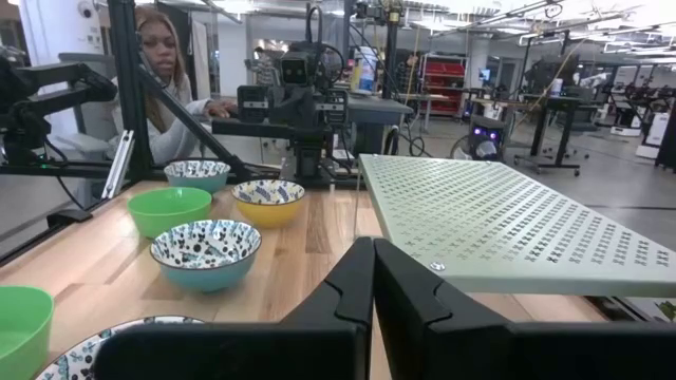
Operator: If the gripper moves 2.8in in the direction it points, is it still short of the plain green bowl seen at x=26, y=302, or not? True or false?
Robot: true
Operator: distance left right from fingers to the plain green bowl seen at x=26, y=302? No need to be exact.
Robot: Around 11in to the left.
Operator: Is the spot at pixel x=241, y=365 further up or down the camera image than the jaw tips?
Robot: In the camera image, the spot at pixel x=241, y=365 appears further down.
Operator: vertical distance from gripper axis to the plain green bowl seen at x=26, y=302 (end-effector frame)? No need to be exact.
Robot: Target offset 6in down.
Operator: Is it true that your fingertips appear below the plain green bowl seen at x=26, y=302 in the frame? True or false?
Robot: False.
